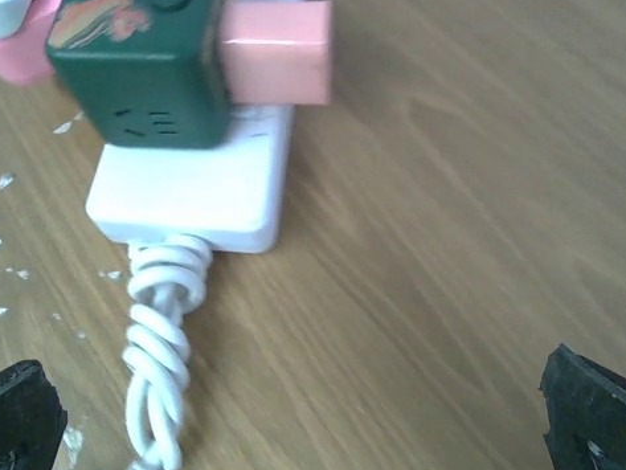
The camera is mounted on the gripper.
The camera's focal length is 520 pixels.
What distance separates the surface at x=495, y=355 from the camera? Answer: It's about 21.5 centimeters away.
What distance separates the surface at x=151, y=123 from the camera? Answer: It's about 20.0 centimeters away.
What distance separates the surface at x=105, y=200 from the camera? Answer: It's about 21.4 centimeters away.
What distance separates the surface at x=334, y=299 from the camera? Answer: It's about 22.6 centimeters away.
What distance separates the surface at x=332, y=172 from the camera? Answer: It's about 25.2 centimeters away.
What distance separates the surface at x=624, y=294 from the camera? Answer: It's about 22.5 centimeters away.
